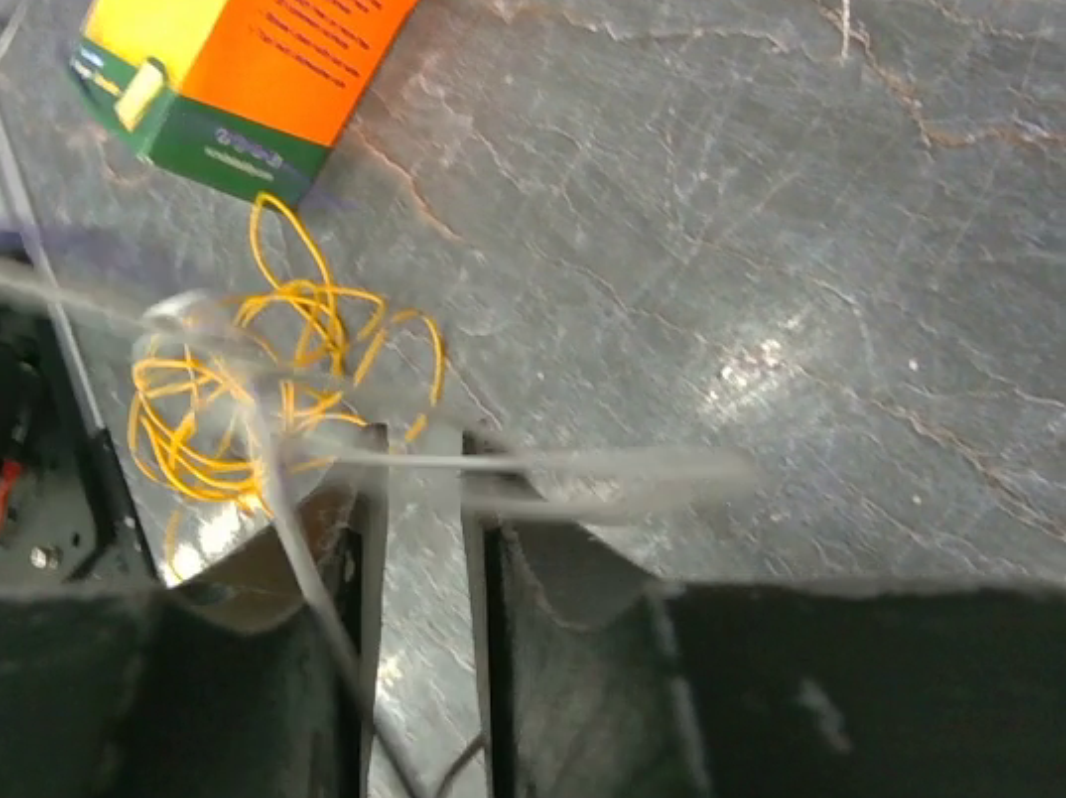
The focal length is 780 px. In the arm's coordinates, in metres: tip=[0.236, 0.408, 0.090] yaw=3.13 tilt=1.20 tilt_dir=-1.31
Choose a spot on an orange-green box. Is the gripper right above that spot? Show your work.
Orange-green box: pixel (253, 2)
Where the gripper would land: (584, 471)
Gap right in the image ≈ -0.071 m
Gap up in the image ≈ 0.140 m
Image right, in the arm's axes = (cos(yaw), sin(yaw)) = (cos(3.13), sin(3.13)) = (-1.000, 0.012)
Image up, in the arm's axes = (-sin(yaw), cos(yaw)) = (-0.012, -1.000)
Move = gap right · image right + gap up · image up = -0.071 · (-1.000, 0.012) + 0.140 · (-0.012, -1.000) = (0.069, -0.141) m
New position = tip + move = (0.236, 0.408) + (0.069, -0.141) = (0.305, 0.267) m
Distance to move = √(0.069² + (-0.141)²) = 0.157 m
Lined up (within 0.02 m)? 0.157 ≥ 0.02, so no
